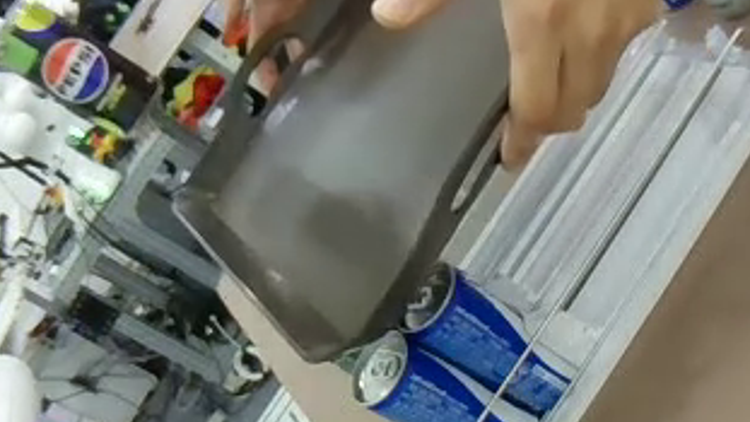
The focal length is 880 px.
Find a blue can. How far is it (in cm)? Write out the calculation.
Location: (459, 321)
Endpoints: (469, 374), (511, 312)
Size in pixels = √((511 - 469)² + (374 - 312)²) = 75 px
Physical size ≈ 4.8 cm
Distance = focal length × physical size / size in pixels = 880 × 4.8 / 75 = 56.3 cm
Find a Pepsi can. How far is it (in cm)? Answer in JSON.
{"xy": [403, 382], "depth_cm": 52.8}
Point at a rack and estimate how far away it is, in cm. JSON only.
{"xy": [582, 249], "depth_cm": 67.5}
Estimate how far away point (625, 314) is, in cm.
60.9
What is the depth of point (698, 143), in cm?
64.0
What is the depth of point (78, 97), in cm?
61.5
